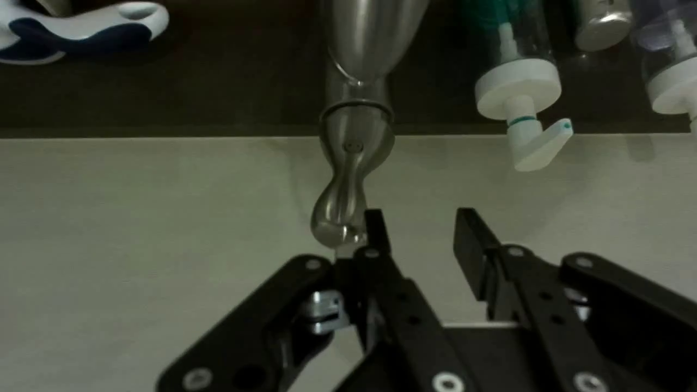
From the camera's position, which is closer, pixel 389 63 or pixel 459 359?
pixel 459 359

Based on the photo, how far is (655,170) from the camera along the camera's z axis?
376 mm

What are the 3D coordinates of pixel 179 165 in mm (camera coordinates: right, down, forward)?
(-160, -30, 375)

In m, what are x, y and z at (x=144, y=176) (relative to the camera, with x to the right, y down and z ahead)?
(-0.192, -0.020, 0.373)

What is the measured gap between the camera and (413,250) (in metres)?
0.371

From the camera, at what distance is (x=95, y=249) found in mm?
367

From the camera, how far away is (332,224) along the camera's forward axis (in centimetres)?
18.7

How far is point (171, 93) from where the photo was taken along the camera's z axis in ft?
1.202

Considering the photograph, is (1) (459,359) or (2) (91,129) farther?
(2) (91,129)

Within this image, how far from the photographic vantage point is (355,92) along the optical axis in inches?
9.76

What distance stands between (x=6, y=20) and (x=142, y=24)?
9.1cm

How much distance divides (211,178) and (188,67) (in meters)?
0.104

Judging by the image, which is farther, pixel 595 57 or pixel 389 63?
pixel 595 57

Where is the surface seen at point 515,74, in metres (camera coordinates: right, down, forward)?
(0.114, -0.085, 0.276)

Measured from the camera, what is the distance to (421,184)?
1.230ft

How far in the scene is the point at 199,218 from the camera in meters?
0.371

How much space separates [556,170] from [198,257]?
34.5cm

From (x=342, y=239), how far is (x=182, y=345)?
258 millimetres

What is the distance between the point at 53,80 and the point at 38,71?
16 millimetres

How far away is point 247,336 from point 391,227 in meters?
0.289

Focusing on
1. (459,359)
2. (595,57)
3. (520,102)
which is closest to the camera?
(459,359)

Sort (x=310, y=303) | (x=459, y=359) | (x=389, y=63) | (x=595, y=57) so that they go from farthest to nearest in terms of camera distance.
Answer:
(x=595, y=57)
(x=389, y=63)
(x=310, y=303)
(x=459, y=359)

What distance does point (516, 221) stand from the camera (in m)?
0.375
